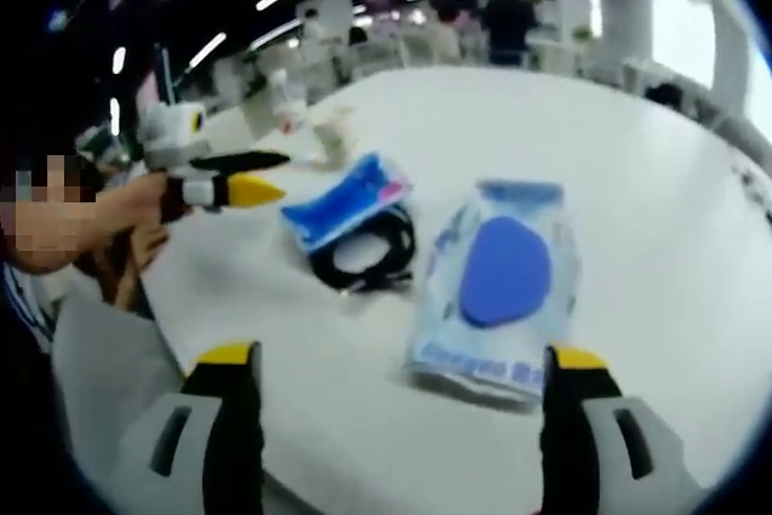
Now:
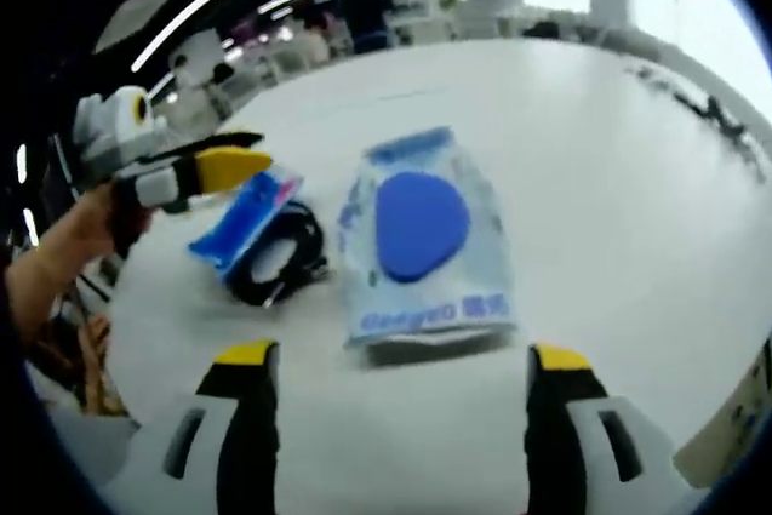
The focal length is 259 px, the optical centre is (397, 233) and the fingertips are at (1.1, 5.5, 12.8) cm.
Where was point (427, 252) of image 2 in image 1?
[502, 306]
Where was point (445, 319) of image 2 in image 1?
[494, 374]
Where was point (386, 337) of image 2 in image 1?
[437, 370]
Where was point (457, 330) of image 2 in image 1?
[500, 387]
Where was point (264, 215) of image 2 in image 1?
[365, 207]
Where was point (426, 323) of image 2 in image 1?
[477, 372]
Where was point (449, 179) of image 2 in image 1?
[546, 241]
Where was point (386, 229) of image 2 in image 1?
[474, 269]
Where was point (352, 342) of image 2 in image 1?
[409, 363]
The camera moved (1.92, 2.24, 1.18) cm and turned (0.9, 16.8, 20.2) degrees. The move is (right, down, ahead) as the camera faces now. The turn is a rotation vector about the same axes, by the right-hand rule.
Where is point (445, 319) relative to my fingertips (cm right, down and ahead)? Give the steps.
Same point in image 1: (494, 374)
Lens distortion: too large to triangulate
Depth ≈ 13.9 cm
Right of the camera ≈ 2.7 cm
Down from the camera ≈ 4.9 cm
From the fingertips = (right, down, depth) − fingertips = (2.7, 4.9, 13.9) − (1.1, 5.5, 12.8) = (1.6, -0.6, 1.1) cm
Between the fingers? maybe
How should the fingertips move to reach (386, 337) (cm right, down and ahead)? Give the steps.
Same point in image 1: (437, 370)
Lens distortion: too large to triangulate
Depth ≈ 13.7 cm
Right of the camera ≈ -0.6 cm
Down from the camera ≈ 5.8 cm
From the fingertips = (right, down, depth) − fingertips = (-0.6, 5.8, 13.7) − (1.1, 5.5, 12.8) = (-1.7, 0.3, 0.9) cm
Between the fingers? maybe
